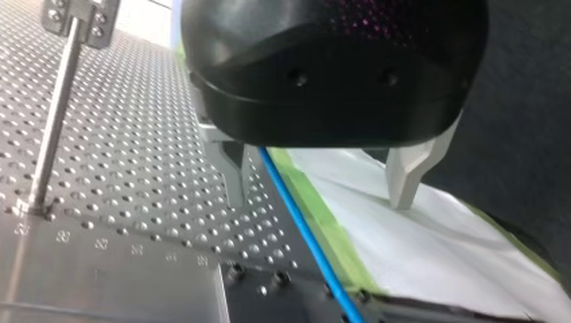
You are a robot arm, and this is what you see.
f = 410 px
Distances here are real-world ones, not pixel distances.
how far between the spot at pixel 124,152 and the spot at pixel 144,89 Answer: The real-world distance between the spot at pixel 124,152 and the spot at pixel 144,89 is approximately 19.9 cm.
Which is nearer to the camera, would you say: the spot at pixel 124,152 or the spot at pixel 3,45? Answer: Out of the spot at pixel 124,152 and the spot at pixel 3,45, closest to the camera is the spot at pixel 124,152.
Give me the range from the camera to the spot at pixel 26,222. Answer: In camera coordinates, the spot at pixel 26,222 has a depth of 22.6 cm.
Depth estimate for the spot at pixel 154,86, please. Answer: The range from the camera to the spot at pixel 154,86 is 54.8 cm.
